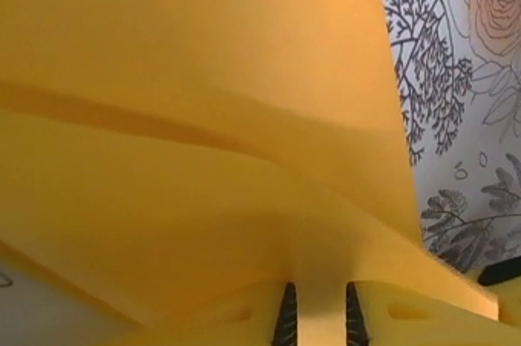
Query: How far should you strafe to line up with the orange-yellow paper sheet at x=146, y=110, in mm?
Result: 23 to the left
